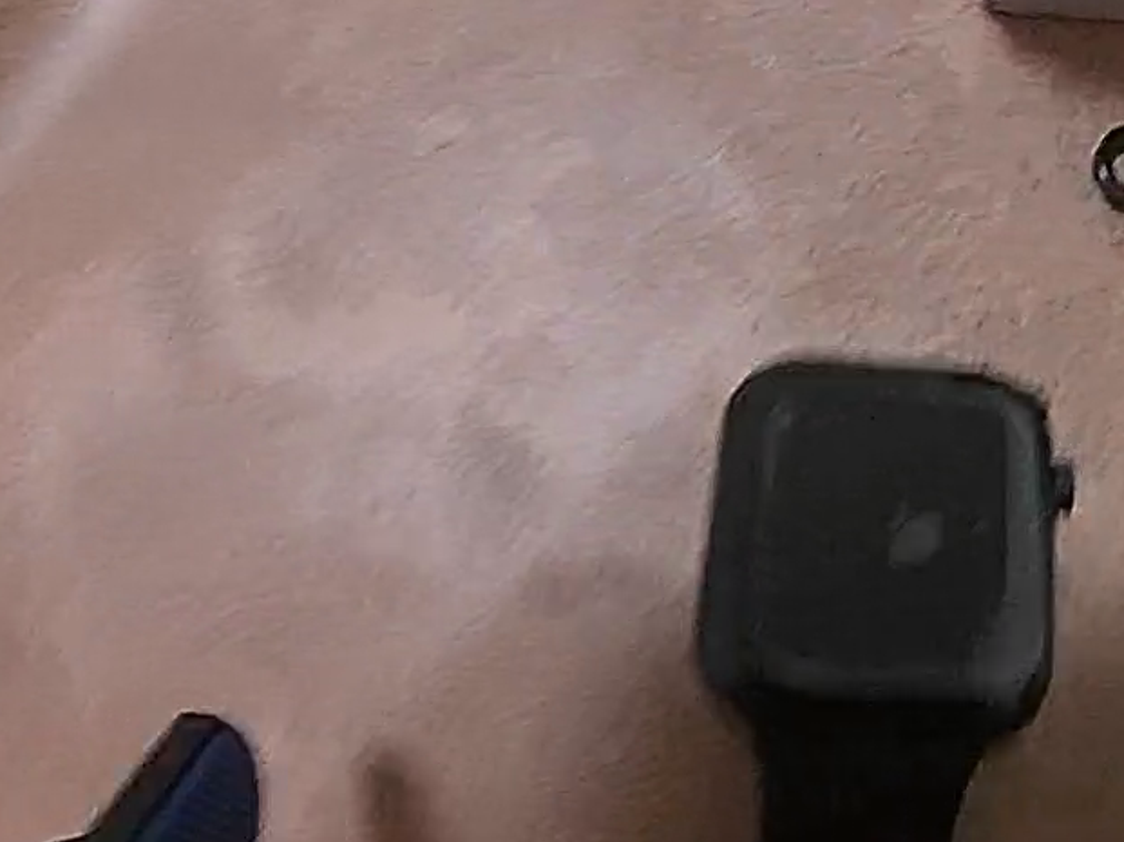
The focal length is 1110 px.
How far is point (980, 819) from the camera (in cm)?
13.8
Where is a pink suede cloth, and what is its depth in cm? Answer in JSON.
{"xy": [257, 330], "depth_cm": 15.5}
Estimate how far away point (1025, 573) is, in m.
0.099
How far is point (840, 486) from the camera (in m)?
0.104
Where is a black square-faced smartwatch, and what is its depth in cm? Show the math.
Position in the image: (876, 558)
Opposite edges: (695, 658), (1044, 697)
Size in pixels = √((1044 - 695)² + (697 - 658)²) = 351 px
Physical size ≈ 3.2 cm
Depth = focal length · physical size / size in pixels = 1110 · 3.2 / 351 = 10.1 cm
